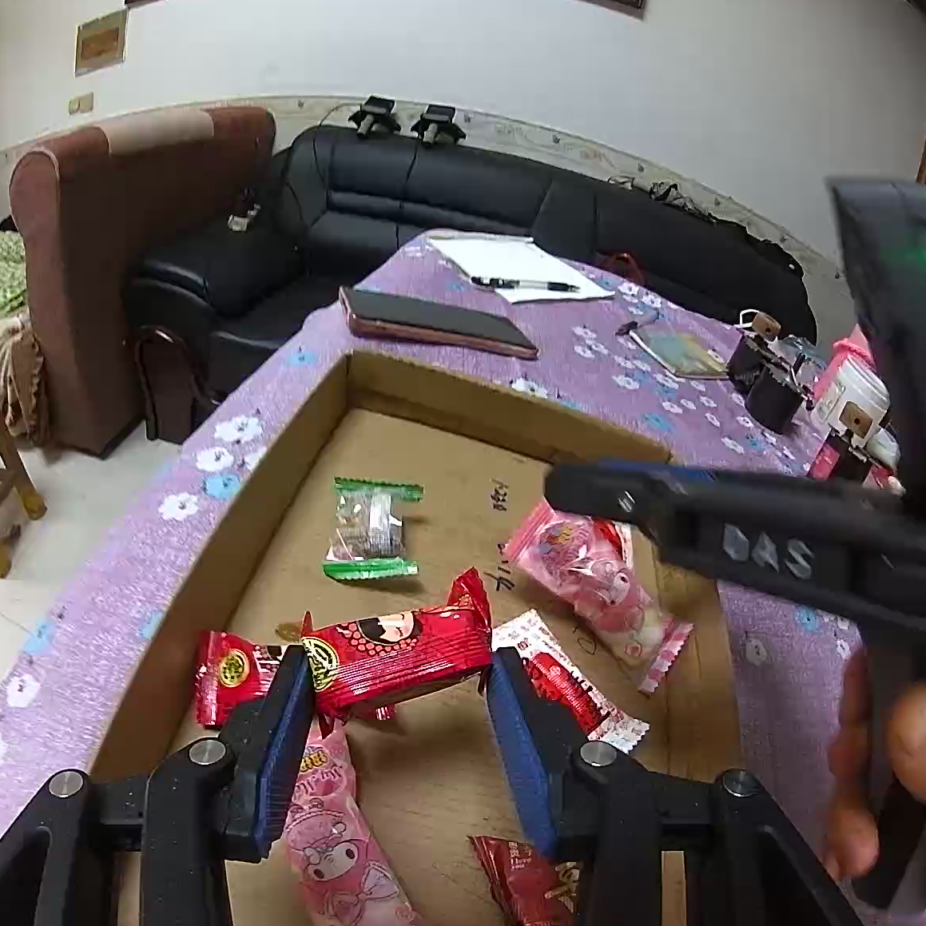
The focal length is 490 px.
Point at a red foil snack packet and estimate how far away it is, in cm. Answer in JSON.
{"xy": [555, 679], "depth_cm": 16.9}
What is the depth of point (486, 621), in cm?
12.0
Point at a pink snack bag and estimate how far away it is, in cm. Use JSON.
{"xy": [582, 557], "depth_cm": 19.2}
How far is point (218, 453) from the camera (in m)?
0.243
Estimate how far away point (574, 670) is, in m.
0.174
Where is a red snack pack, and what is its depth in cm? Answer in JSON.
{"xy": [373, 661], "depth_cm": 11.1}
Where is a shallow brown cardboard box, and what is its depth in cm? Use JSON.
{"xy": [479, 445], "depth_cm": 28.3}
